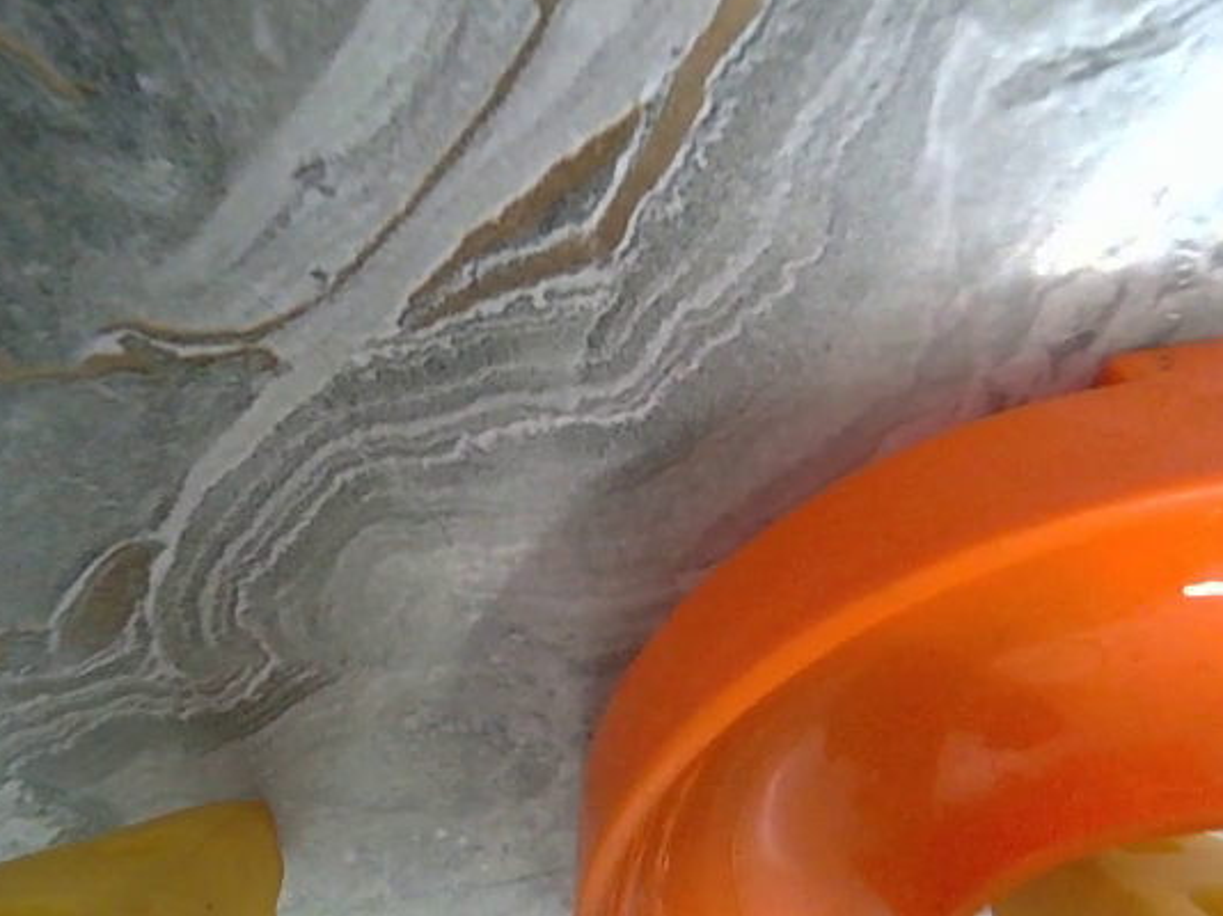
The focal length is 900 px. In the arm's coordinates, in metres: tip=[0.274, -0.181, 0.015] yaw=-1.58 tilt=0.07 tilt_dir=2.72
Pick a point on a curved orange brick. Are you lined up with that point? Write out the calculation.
Curved orange brick: pixel (974, 676)
Where the gripper would land: (630, 852)
Offset right in the image ~ 0.027 m
Offset up in the image ~ 0.029 m
Image right, in the arm's axes = (cos(yaw), sin(yaw)) = (cos(-1.58), sin(-1.58)) = (-0.009, -1.000)
Image up, in the arm's axes = (-sin(yaw), cos(yaw)) = (1.000, -0.009)
Move = offset right * image right + offset up * image up = 0.027 * (-0.009, -1.000) + 0.029 * (1.000, -0.009) = (0.029, -0.027) m
New position = tip + move = (0.274, -0.181) + (0.029, -0.027) = (0.303, -0.208) m
Length of the move = sqrt(0.029**2 + (-0.027)**2) = 0.040 m
Lined up (within 0.02 m)? 0.040 >= 0.02, so no
